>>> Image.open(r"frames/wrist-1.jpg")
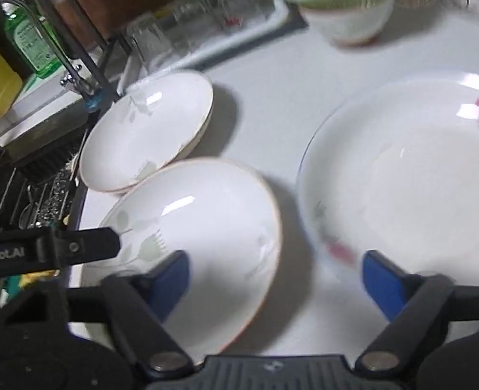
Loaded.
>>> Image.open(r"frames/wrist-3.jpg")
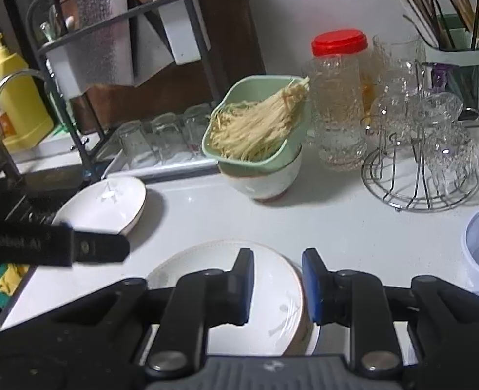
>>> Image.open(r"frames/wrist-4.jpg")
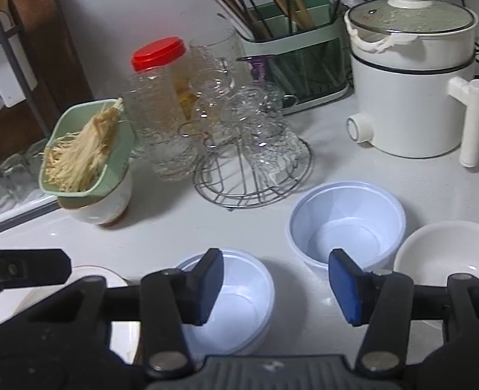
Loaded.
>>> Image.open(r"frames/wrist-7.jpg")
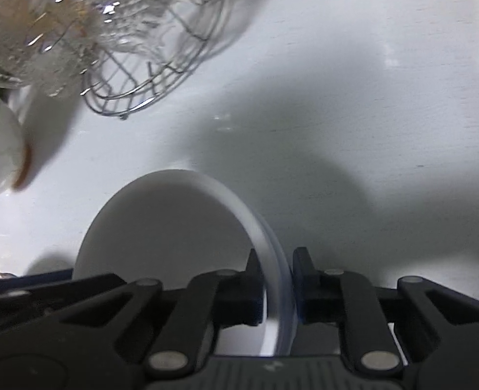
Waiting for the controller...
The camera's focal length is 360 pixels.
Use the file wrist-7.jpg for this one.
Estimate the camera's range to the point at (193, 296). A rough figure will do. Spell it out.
Three inches.
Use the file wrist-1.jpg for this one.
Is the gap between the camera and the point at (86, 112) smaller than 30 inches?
Yes.
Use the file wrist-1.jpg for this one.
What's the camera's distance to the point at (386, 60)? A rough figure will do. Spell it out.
Fourteen inches.
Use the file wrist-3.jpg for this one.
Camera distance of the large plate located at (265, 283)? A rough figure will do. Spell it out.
Fourteen inches.
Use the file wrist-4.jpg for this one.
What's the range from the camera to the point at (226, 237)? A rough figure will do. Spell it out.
Seventeen inches.
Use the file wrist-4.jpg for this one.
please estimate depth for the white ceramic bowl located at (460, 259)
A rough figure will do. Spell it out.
Twelve inches.
